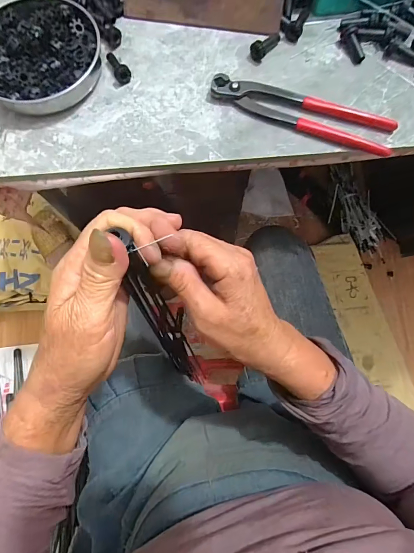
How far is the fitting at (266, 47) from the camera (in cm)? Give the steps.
Opposite edges: (278, 33), (252, 60)
True size across the view ≈ 4.3 cm
Size in pixels = sqrt((278 - 252)^2 + (60 - 33)^2) = 37 px
Focal length ≈ 330 px
Distance = focal length * true size / size in pixels = 330 * 4.3 / 37 = 38.4 cm
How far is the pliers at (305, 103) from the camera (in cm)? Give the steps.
Opposite edges: (211, 82), (393, 133)
True size across the view ≈ 20.2 cm
Size in pixels = sqrt((393 - 211)^2 + (133 - 82)^2) = 189 px
Distance = focal length * true size / size in pixels = 330 * 20.2 / 189 = 35.3 cm
